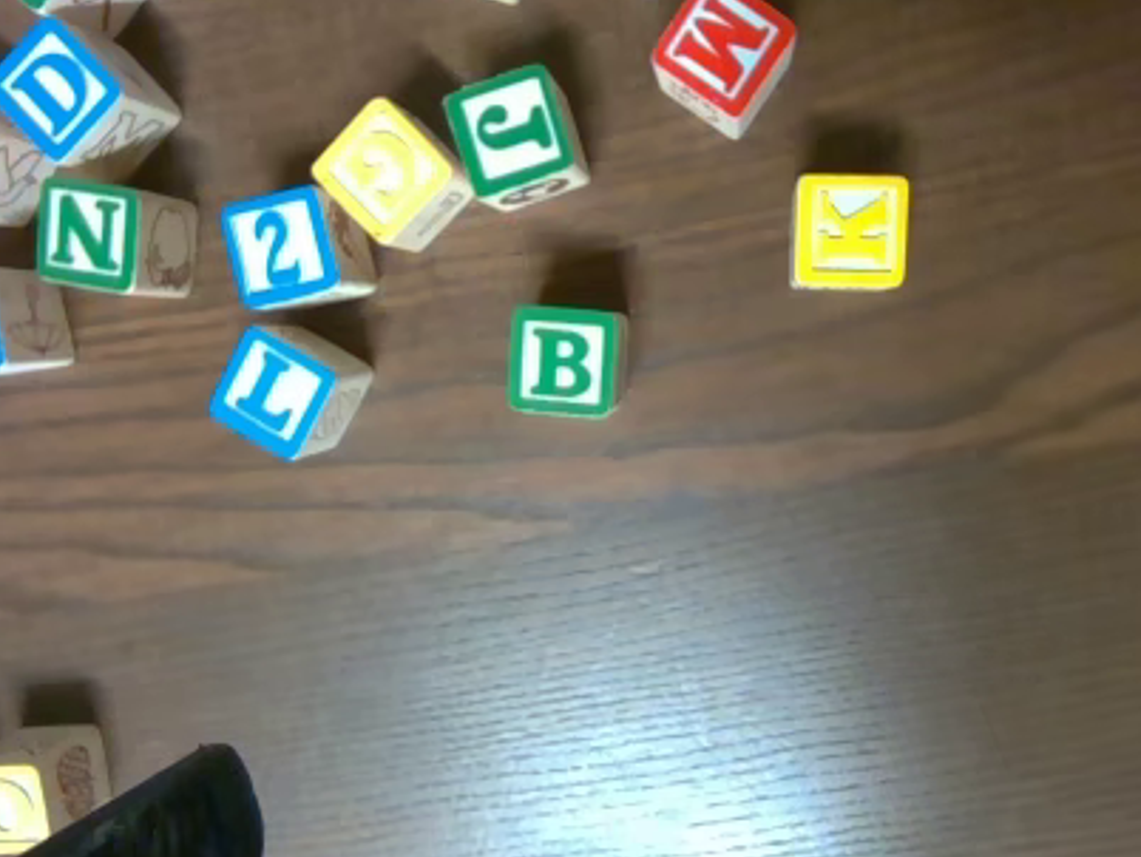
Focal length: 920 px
If the yellow block located at x=1, y=804 is to end up where the yellow cube located at x=852, y=208 is now, must it go right or left in the camera view? right
To push the yellow cube located at x=852, y=208 toward the yellow block located at x=1, y=804, should I put my hand on the left or right side of the yellow cube located at x=852, y=208, as seen from the camera? right
